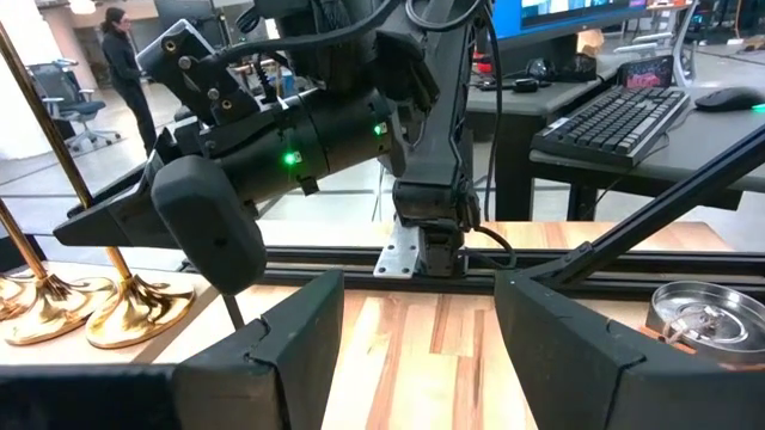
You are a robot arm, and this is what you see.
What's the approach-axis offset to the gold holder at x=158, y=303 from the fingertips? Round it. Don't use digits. Twelve centimetres
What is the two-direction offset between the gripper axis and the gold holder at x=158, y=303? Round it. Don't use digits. Sixteen centimetres to the left, nine centimetres down
